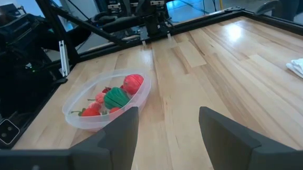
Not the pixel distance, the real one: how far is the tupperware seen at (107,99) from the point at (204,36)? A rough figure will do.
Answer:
About 42 cm.
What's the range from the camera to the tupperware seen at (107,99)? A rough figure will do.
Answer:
About 33 cm.
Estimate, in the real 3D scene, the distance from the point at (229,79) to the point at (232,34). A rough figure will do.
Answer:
About 27 cm.
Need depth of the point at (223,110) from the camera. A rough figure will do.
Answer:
About 29 cm.
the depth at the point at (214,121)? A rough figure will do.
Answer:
About 8 cm.
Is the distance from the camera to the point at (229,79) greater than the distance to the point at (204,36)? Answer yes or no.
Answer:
No.
